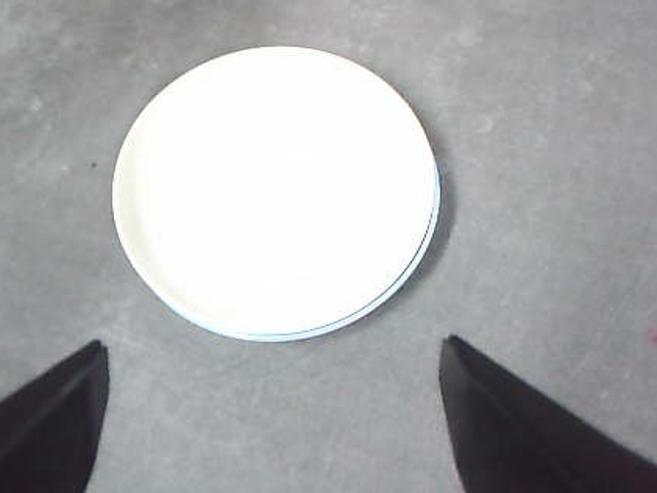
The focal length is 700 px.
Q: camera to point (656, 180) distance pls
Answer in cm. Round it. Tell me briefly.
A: 46 cm from the camera.
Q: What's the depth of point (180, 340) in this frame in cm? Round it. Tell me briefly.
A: Close to 43 cm.
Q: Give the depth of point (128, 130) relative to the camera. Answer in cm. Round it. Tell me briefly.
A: Close to 50 cm.
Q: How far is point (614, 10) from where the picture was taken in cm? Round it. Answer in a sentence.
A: The camera is 52 cm from point (614, 10).
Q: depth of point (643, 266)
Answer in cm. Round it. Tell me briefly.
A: Estimated at 43 cm.
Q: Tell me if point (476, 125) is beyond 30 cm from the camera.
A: Yes
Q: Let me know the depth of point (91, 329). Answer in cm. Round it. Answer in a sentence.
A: Point (91, 329) sits about 44 cm away.
